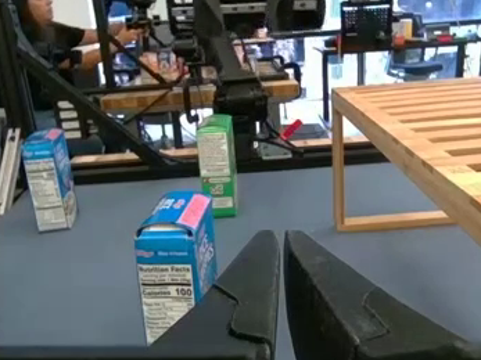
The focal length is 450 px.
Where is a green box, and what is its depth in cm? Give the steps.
Position in the image: (215, 126)
Edges: (200, 167), (235, 165)
Apparent size = sqrt((235 - 200)^2 + (167 - 165)^2) = 35 px
Actual size ≈ 4.4 cm
Depth = focal length * actual size / apparent size = 450 * 4.4 / 35 = 56.6 cm
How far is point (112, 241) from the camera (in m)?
0.547
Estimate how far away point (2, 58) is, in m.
0.698
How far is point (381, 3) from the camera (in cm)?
388.5
